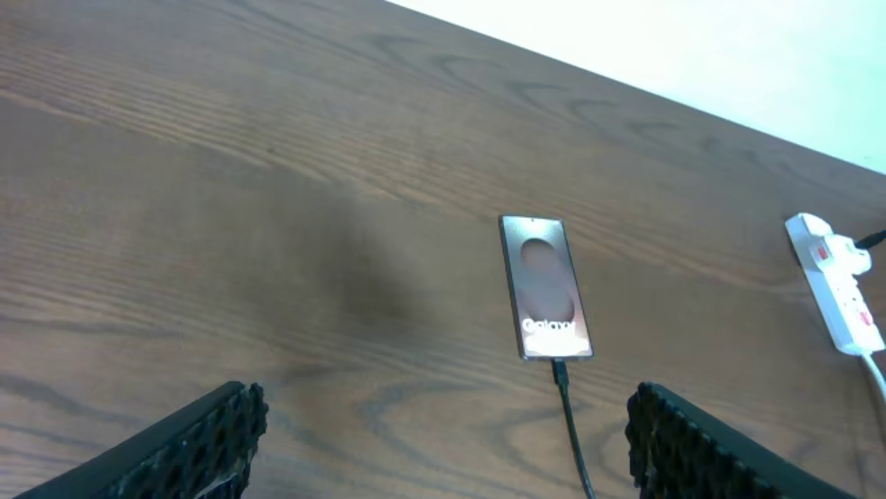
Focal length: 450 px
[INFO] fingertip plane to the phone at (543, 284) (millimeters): 340
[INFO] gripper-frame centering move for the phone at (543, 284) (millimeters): right 101; down 169
